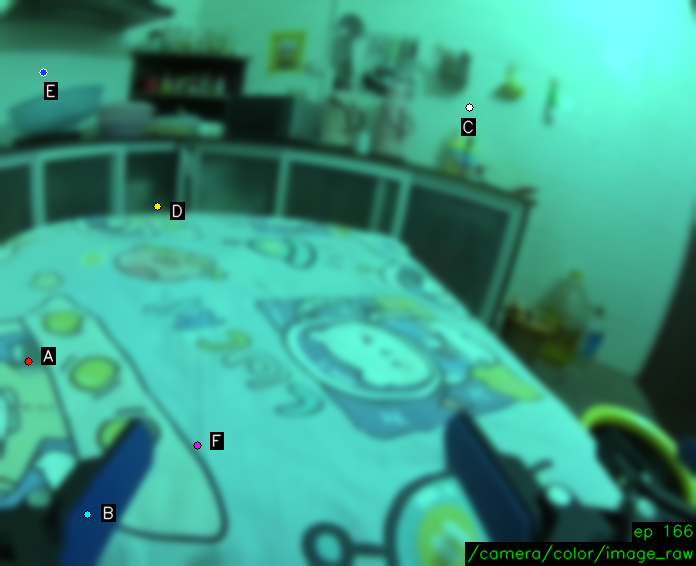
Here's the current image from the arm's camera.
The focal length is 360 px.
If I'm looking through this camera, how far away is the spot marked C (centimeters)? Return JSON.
{"value_cm": 174.3}
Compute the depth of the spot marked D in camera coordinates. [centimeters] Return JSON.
{"value_cm": 177.9}
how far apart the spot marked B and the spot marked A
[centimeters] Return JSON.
{"value_cm": 28.8}
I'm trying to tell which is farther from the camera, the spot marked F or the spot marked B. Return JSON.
{"value": "spot marked F"}
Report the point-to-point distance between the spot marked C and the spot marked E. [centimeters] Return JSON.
{"value_cm": 234.0}
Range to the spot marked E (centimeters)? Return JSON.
{"value_cm": 121.5}
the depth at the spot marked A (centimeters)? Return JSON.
{"value_cm": 22.7}
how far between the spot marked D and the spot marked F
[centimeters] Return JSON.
{"value_cm": 190.5}
